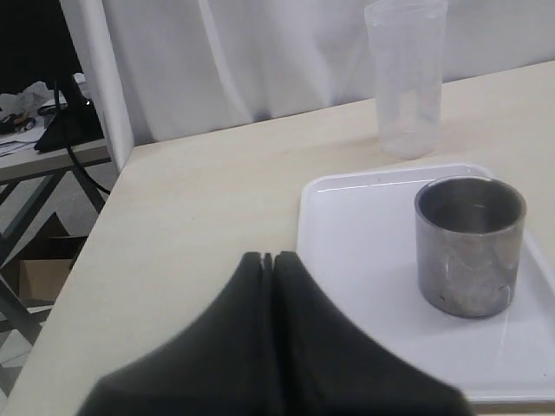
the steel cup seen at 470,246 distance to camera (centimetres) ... 27.5
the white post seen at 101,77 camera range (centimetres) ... 59.6
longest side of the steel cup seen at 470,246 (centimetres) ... 10.0
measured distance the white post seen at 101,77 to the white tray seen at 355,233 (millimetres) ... 418
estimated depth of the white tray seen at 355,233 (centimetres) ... 40.9
